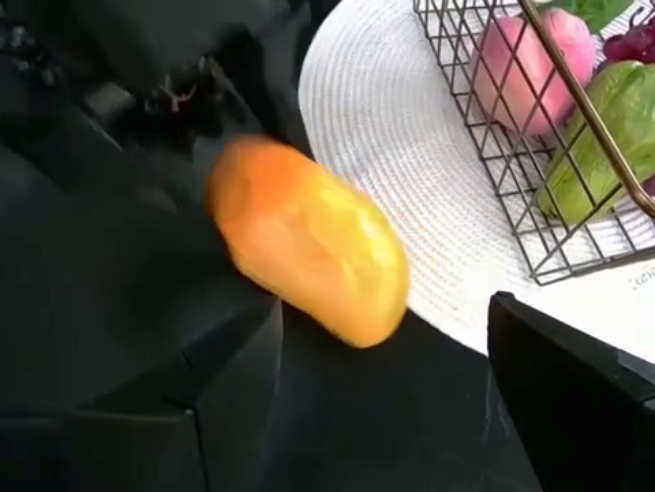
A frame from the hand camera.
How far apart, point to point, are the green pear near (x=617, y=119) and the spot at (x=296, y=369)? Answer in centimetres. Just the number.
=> 22.0
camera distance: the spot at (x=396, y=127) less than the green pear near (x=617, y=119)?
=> no
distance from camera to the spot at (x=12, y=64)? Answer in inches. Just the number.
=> 11.8
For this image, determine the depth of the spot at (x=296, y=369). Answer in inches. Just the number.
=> 9.1
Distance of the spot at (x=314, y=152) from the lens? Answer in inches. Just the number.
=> 11.3
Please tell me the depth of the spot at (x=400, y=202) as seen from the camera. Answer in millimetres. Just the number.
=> 276
